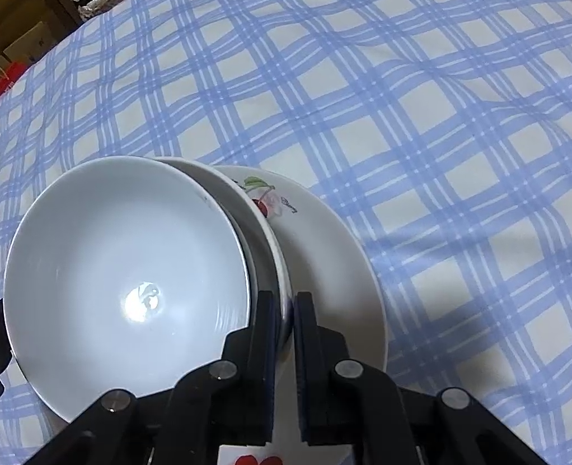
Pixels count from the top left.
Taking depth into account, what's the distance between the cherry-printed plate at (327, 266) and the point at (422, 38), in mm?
around 197 millimetres

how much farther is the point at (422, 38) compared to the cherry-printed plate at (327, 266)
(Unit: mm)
around 56 millimetres

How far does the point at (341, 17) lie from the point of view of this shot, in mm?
around 249 millimetres

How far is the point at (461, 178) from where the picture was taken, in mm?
around 186 millimetres

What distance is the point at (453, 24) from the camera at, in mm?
around 224 millimetres

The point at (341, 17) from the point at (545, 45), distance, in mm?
around 185 millimetres

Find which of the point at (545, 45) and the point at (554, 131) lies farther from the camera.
the point at (545, 45)

